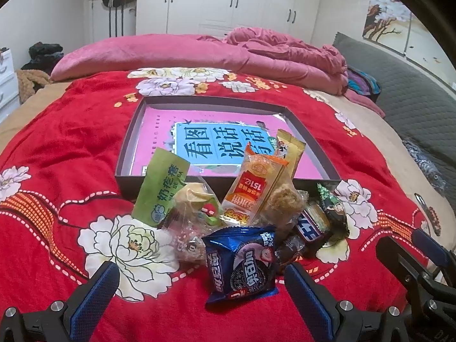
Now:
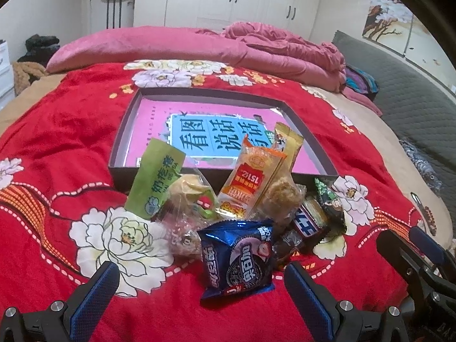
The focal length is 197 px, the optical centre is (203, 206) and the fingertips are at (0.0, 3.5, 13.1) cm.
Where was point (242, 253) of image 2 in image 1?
[245, 259]
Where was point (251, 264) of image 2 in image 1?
[254, 269]
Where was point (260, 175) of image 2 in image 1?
[262, 183]
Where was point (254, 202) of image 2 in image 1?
[257, 209]
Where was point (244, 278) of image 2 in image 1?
[248, 282]
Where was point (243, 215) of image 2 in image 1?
[246, 221]
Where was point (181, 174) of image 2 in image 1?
[186, 182]
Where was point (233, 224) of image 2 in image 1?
[237, 231]
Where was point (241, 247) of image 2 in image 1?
[245, 253]
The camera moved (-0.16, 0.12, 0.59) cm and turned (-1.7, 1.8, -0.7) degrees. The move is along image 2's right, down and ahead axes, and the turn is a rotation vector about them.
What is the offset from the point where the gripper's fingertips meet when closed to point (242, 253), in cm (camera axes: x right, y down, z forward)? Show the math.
In image 1: (245, 259)
Lens distortion: small
With the camera's turn undone = (245, 259) rotated by (1.7, -1.8, 0.7) degrees = (238, 253)
Shift in x = 238 - 242 = -4 px, too small to triangulate
Depth ~ 14.5 cm
Right of the camera = (x - centre x) * depth / focal length = (242 - 203) * 14.5 / 197 = 2.9 cm
Down from the camera = (y - centre y) * depth / focal length = (253 - 206) * 14.5 / 197 = 3.5 cm
Offset = (right, down, depth) - fingertips = (2.9, 3.5, 14.5) - (0.0, 3.5, 13.1) = (2.9, 0.0, 1.4) cm
Between the fingers? maybe
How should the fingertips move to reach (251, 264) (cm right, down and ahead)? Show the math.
In image 1: (254, 269)
Lens distortion: small
With the camera's turn undone = (254, 269) rotated by (1.7, -1.8, 0.7) degrees = (246, 263)
Shift in x = 246 - 251 = -5 px, too small to triangulate
Depth ~ 15.0 cm
Right of the camera ~ 3.8 cm
Down from the camera ~ 4.6 cm
Offset = (right, down, depth) - fingertips = (3.8, 4.6, 15.0) - (0.0, 3.5, 13.1) = (3.8, 1.1, 1.9) cm
Between the fingers? no
